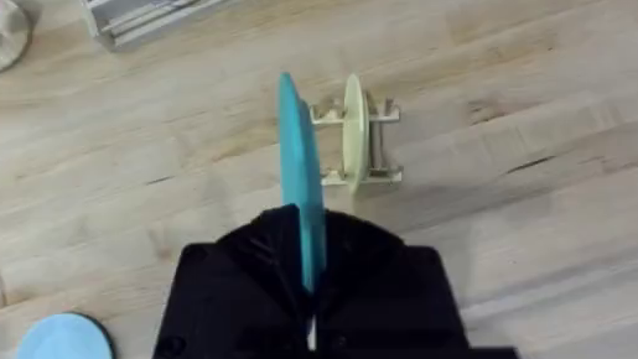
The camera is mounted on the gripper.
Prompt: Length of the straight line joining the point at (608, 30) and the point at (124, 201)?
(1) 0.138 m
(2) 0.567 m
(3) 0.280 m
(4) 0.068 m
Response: 2

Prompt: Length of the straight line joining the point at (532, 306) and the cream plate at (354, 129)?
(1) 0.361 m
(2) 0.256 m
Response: 2

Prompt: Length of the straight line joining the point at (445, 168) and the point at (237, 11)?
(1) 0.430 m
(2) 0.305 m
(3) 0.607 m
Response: 2

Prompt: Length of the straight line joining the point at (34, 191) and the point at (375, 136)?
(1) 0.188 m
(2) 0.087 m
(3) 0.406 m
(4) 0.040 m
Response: 3

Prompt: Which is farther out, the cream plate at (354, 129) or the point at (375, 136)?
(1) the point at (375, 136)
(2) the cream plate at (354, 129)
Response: 1

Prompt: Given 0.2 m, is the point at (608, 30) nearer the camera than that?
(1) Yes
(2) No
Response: 2

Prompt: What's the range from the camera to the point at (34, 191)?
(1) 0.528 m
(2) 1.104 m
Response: 1

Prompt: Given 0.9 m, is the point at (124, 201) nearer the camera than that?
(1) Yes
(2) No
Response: 1

